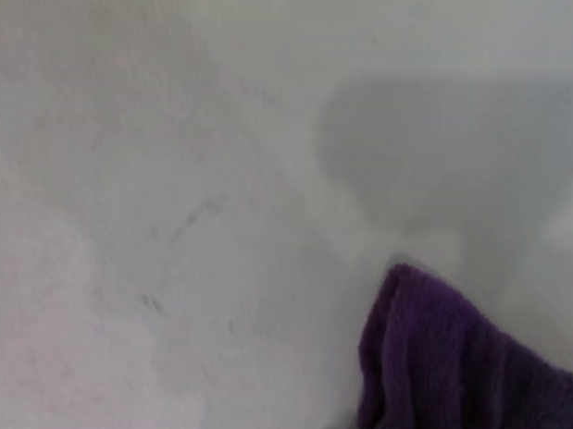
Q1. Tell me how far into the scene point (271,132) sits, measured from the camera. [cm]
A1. Depth: 18.0 cm.

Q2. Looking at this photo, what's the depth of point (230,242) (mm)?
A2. I'd say 177 mm.

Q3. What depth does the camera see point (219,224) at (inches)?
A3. 6.9 in, roughly.

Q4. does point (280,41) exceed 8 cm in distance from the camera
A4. Yes

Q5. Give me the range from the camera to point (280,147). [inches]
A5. The depth is 7.1 in.

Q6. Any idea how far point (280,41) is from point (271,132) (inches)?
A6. About 1.2 in, straight-line.

